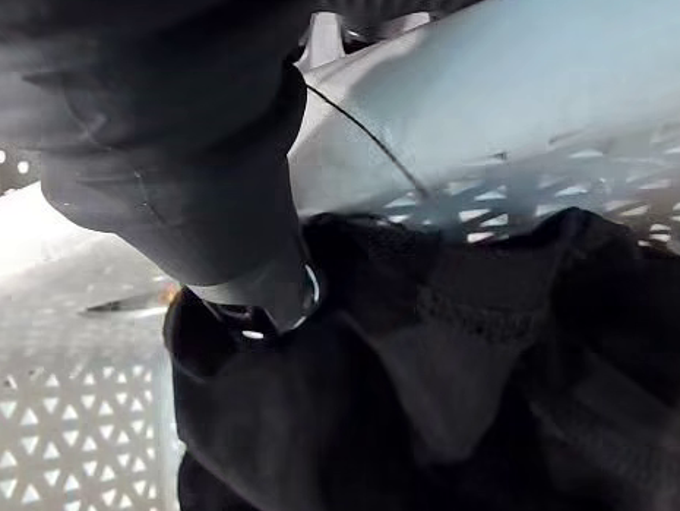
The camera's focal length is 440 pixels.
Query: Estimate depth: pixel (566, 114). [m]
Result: approx. 0.07 m
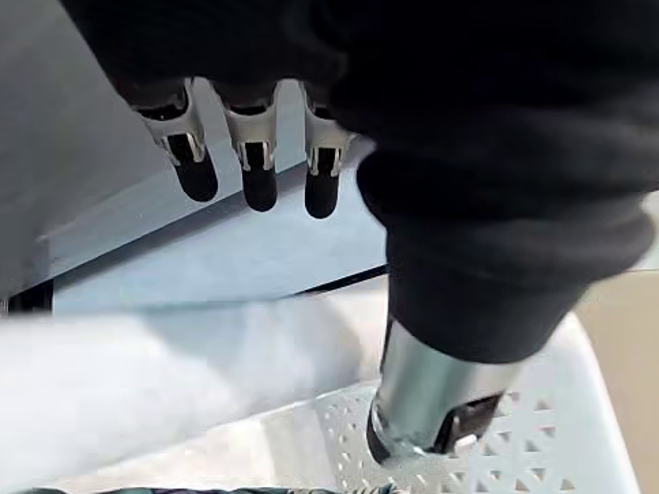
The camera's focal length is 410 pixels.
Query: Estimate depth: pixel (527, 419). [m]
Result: approx. 0.16 m
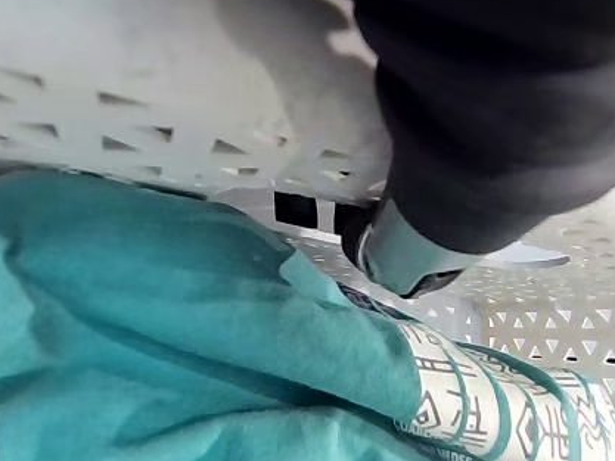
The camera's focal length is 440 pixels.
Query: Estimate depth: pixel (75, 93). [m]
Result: approx. 0.13 m
